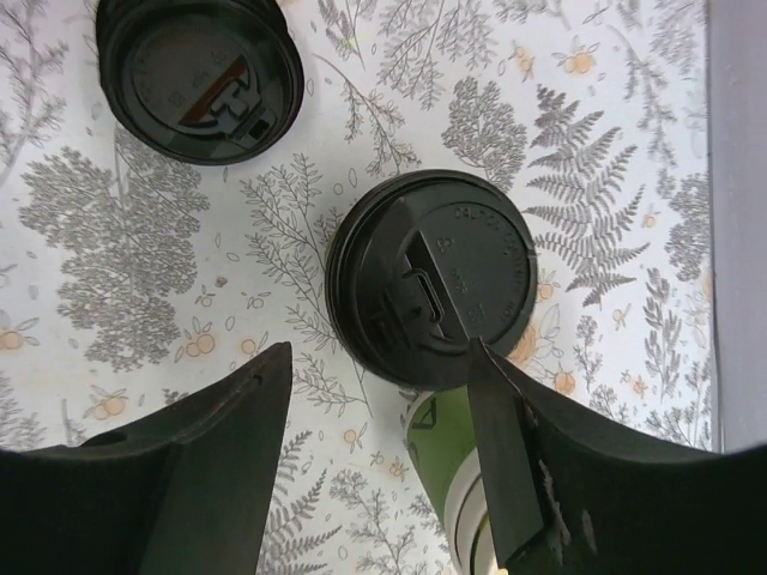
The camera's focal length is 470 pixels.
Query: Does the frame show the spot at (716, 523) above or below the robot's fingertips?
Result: In the frame, the spot at (716, 523) is below the robot's fingertips.
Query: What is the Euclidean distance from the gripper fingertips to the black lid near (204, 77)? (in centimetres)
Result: Around 17.7 centimeters to the black lid near (204, 77).
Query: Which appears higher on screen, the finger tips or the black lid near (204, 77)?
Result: The black lid near (204, 77) is higher in the photo.
